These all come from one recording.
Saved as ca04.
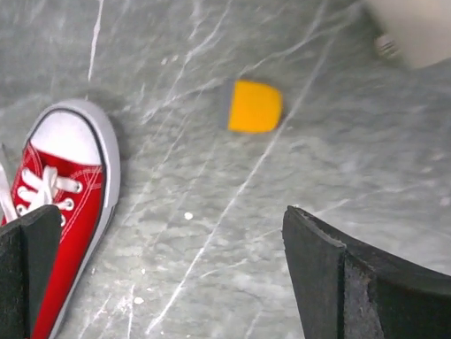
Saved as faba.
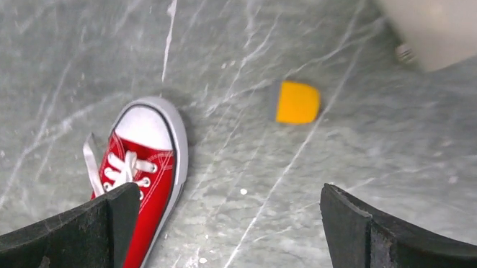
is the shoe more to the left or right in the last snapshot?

Left

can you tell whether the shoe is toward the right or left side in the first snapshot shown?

Left

